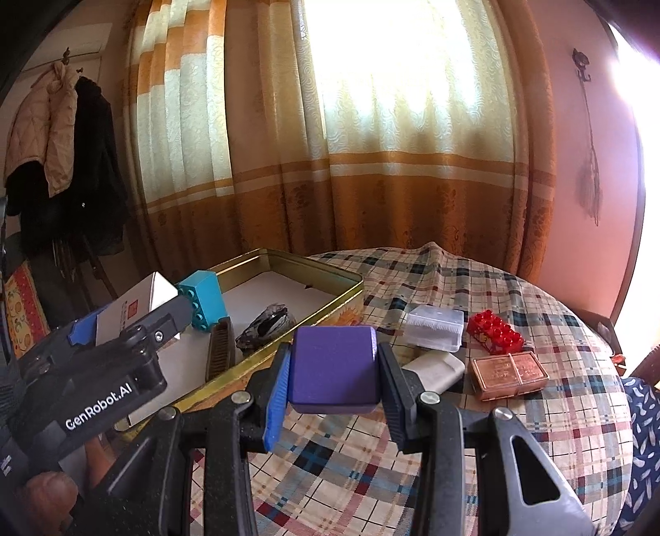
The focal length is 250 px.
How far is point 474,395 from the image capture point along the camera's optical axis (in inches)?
6.90

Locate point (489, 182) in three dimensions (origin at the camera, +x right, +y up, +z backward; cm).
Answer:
(39.8, 26.0, -52.1)

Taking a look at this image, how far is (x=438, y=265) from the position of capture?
37.1 cm

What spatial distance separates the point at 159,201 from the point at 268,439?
1.44 metres

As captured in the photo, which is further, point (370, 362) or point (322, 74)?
point (322, 74)

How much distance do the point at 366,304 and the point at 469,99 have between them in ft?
2.08

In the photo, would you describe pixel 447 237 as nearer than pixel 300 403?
No

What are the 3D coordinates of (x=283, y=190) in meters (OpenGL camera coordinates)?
(-0.158, 0.301, -0.761)

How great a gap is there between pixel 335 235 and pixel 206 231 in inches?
23.78

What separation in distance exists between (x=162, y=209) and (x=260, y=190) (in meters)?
0.78

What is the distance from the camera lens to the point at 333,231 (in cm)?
75.1

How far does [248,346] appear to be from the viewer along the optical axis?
221mm

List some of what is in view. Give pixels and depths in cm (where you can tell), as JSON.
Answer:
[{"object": "white block", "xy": [433, 369], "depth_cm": 18.8}, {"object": "grey box", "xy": [136, 301], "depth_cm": 12.3}, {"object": "red brick", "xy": [495, 332], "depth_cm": 21.1}, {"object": "purple box", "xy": [334, 363], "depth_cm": 10.3}, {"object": "clear plastic case", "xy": [433, 330]}, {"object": "copper box", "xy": [509, 373], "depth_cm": 16.8}]

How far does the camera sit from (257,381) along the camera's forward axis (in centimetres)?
8.5

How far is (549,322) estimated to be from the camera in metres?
0.22

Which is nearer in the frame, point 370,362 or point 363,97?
point 370,362

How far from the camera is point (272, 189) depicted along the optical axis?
0.74 metres

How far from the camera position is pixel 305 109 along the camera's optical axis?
0.60 m
